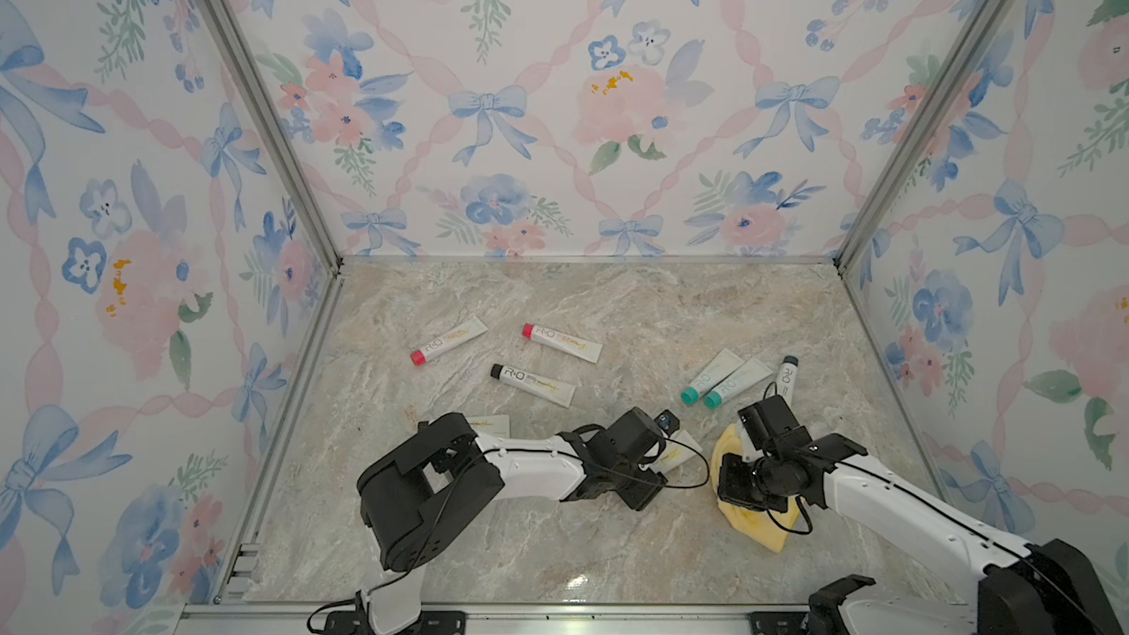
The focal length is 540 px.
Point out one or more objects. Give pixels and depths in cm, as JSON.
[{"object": "black cap toothpaste tube", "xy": [556, 391], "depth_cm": 102.0}]
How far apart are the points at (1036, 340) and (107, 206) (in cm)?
123.6
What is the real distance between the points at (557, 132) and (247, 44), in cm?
54.0
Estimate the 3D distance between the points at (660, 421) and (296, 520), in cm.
60.8
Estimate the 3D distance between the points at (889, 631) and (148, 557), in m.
0.913
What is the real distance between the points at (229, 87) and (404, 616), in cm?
86.3
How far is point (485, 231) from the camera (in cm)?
120.3
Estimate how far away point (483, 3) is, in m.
0.854
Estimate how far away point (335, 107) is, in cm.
98.1
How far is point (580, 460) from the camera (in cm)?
66.3
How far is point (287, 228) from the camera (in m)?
1.089
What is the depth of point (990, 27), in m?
0.838
